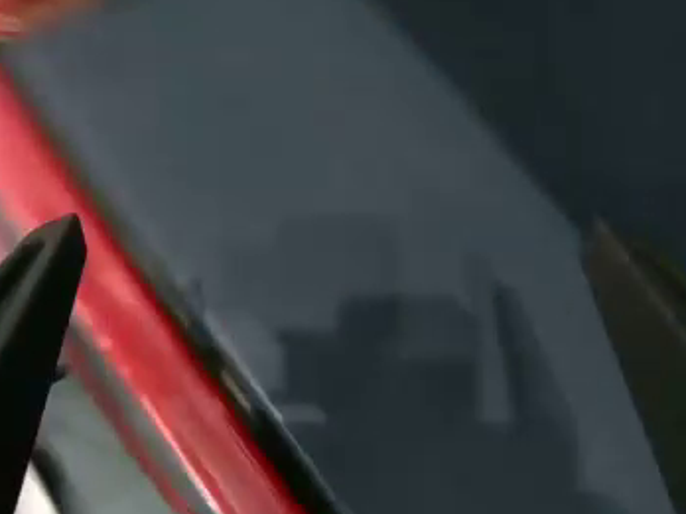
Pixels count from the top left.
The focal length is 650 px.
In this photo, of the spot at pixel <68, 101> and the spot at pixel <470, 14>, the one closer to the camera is the spot at pixel <68, 101>.
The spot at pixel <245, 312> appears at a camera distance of 21.1 cm.
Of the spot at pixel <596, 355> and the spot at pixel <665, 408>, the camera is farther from the spot at pixel <596, 355>.
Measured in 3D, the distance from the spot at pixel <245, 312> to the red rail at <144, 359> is 4.1 cm.
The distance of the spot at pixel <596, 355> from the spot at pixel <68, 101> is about 20.6 cm.
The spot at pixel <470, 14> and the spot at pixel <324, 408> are 17.7 cm apart.
